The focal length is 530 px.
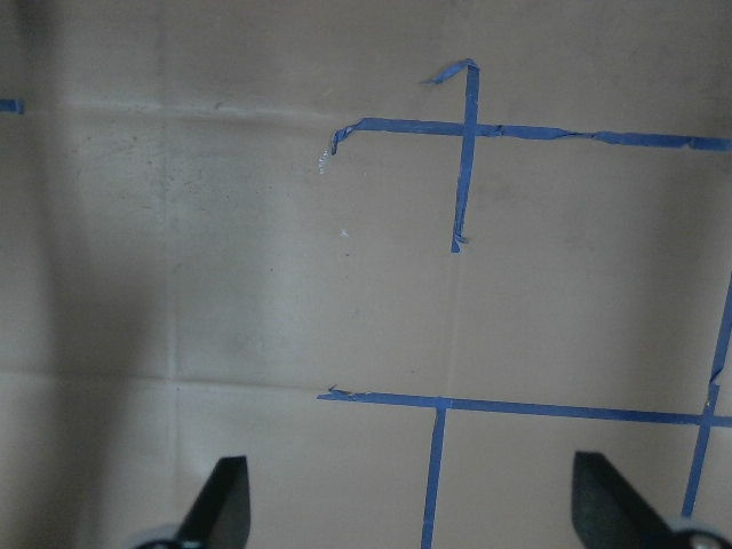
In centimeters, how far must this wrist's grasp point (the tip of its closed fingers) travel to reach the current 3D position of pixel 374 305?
31.1

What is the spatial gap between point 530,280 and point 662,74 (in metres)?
0.194

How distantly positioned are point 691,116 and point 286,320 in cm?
37.8

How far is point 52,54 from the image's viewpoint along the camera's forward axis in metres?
0.434

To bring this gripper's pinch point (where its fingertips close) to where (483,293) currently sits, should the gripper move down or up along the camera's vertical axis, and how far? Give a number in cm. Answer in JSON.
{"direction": "up", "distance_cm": 4.1}

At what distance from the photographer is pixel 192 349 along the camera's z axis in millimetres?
483

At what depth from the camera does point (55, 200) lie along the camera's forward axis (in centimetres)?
45.9

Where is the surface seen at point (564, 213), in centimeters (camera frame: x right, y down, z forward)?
(16.5, -5.2, 44.8)

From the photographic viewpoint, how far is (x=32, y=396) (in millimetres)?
498

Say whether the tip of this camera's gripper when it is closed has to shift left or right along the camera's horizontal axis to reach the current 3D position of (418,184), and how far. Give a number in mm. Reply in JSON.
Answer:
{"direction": "right", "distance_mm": 30}

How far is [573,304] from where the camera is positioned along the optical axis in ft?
1.521

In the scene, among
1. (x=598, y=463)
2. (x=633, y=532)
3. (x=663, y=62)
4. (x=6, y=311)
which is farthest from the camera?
(x=6, y=311)

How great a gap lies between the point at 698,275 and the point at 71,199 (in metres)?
0.543

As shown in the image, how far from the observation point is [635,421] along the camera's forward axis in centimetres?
48.5

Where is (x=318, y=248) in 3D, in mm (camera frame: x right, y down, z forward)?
(-43, -22, 461)

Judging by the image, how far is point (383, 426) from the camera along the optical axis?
1.617ft

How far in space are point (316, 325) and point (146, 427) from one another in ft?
0.628

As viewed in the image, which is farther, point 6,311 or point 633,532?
point 6,311

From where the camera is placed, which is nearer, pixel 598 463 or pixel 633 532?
pixel 633 532

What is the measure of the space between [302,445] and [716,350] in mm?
382

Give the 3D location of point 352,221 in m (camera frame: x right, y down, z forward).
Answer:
(-0.013, -0.046, 0.455)

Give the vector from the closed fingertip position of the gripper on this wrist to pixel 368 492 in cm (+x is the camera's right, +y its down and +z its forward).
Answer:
(-1.1, 15.0, 34.7)

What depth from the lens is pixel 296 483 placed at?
0.508m

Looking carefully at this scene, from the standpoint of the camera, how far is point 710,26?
1.358ft

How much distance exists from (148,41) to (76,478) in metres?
0.410

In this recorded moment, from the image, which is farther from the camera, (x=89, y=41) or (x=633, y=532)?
(x=89, y=41)

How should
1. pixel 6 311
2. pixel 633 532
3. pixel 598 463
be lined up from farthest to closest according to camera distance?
pixel 6 311
pixel 598 463
pixel 633 532
